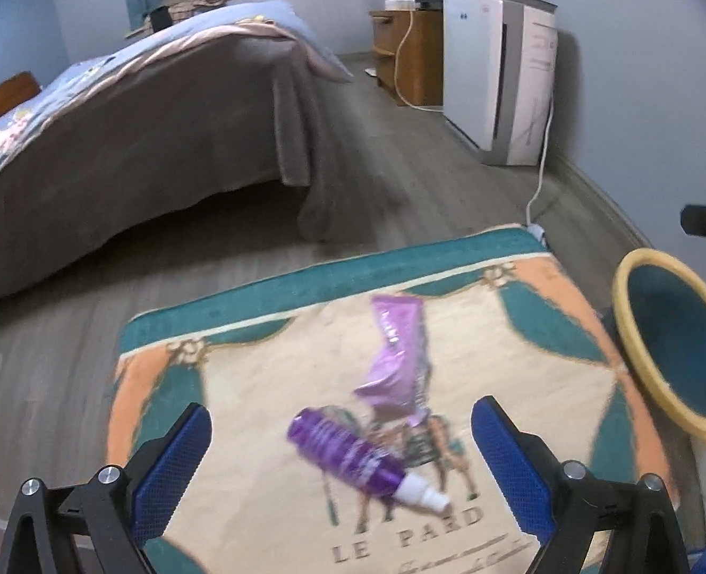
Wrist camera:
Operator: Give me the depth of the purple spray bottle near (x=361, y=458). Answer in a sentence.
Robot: The z-distance from the camera to the purple spray bottle near (x=361, y=458) is 20.0 cm.
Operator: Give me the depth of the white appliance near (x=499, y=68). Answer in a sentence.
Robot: The z-distance from the camera to the white appliance near (x=499, y=68) is 72.2 cm.
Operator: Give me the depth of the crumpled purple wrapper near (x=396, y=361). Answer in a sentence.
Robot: The z-distance from the camera to the crumpled purple wrapper near (x=396, y=361) is 24.5 cm.
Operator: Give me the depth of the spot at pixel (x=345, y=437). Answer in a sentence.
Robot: The z-distance from the camera to the spot at pixel (x=345, y=437) is 21.2 cm.
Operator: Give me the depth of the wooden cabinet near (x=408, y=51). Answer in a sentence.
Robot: The z-distance from the camera to the wooden cabinet near (x=408, y=51) is 118.5 cm.
